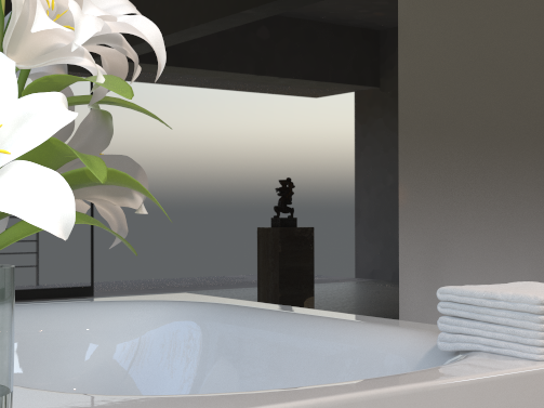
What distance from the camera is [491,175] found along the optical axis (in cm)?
621

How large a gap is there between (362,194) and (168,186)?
1.27 metres

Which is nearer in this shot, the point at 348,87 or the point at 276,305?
the point at 276,305

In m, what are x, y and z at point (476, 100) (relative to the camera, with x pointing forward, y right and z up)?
(6.14, 1.32, 0.67)

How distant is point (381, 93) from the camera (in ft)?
18.6

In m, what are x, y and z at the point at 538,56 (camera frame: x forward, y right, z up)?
(6.48, 1.82, 1.01)

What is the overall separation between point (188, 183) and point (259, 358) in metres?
2.25

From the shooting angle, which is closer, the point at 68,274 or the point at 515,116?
the point at 68,274

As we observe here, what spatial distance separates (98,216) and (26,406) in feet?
10.6

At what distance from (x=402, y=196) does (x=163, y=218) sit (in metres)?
1.62

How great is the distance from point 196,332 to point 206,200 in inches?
77.3

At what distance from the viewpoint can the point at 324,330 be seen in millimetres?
2608

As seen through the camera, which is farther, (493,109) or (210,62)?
(493,109)

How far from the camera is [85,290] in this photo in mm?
4628

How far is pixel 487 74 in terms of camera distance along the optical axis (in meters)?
6.20

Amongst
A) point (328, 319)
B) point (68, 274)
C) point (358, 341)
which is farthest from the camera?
point (68, 274)

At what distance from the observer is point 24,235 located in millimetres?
1000

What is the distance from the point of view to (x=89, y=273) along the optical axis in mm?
4637

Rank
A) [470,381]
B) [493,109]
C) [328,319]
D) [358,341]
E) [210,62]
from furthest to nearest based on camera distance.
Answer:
[493,109] > [210,62] > [328,319] > [358,341] > [470,381]

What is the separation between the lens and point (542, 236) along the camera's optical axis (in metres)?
6.49

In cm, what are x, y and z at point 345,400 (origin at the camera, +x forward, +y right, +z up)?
(153, 12, -32)

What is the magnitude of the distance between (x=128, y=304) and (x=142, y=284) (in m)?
1.56

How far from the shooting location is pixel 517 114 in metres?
6.36
